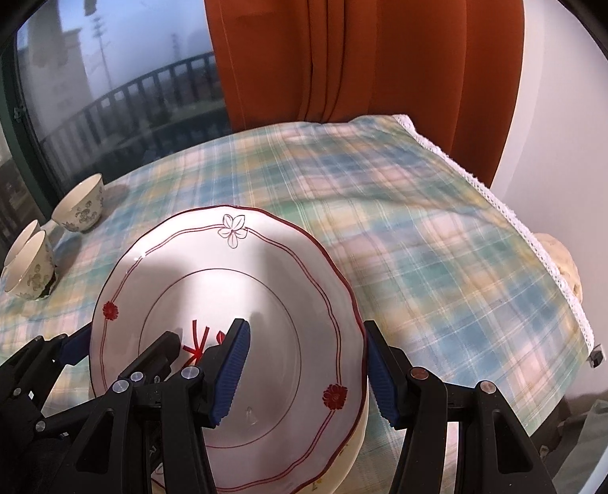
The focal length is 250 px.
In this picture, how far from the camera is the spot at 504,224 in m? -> 0.252
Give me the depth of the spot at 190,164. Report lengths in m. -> 0.404
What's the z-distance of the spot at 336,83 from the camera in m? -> 0.384
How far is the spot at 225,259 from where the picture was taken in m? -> 0.140
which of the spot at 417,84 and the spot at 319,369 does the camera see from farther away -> spot at 417,84
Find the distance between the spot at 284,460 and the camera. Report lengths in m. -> 0.075
